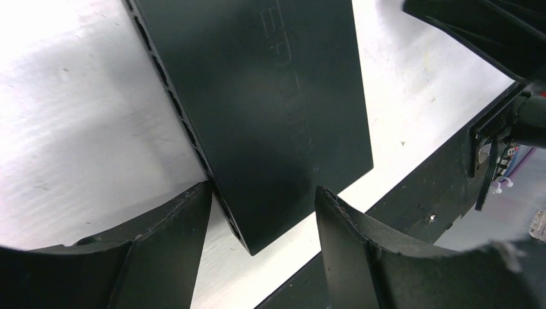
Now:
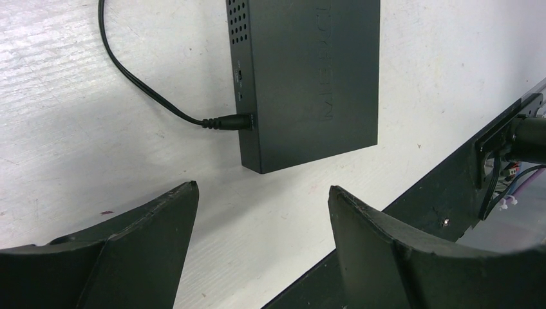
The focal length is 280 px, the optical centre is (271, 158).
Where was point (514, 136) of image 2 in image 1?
[515, 118]
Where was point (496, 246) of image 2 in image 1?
[487, 228]
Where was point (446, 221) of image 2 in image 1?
[432, 217]
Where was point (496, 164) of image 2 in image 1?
[493, 151]
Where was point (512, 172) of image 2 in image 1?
[510, 153]
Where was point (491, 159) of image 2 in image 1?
[487, 145]
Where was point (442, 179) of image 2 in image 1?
[430, 173]
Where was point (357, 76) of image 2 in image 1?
[311, 84]
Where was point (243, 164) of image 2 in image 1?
hidden
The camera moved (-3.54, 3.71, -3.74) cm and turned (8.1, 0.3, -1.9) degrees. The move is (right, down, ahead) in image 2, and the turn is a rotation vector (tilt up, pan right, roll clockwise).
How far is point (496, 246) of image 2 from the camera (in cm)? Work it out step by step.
In image 1: (487, 228)
Lens distortion: small
Corrected for the turn = (487, 228) rotated by (-8.1, -0.3, 1.9) degrees = (492, 279)
Parallax in y = 279 - 246 = 33 px
Pixels from centre = 279 - 158 = 121 px
Depth = (focal length * move down - pixels from centre * move ahead) / parallax = (280 * 3.71 - 121 * (-3.74)) / 33 = (1038.8 - (-452.54)) / 33 = 1491.34 / 33 = 45.2 cm
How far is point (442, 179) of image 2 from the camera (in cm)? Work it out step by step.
In image 1: (430, 173)
Lens distortion: small
Corrected for the turn = (430, 173) rotated by (-8.1, -0.3, 1.9) degrees = (430, 219)
Parallax in y = 219 - 179 = 40 px
Pixels from centre = 219 - 158 = 61 px
Depth = (focal length * move down - pixels from centre * move ahead) / parallax = (280 * 3.71 - 61 * (-3.74)) / 40 = (1038.8 - (-228.14)) / 40 = 1266.94 / 40 = 31.7 cm
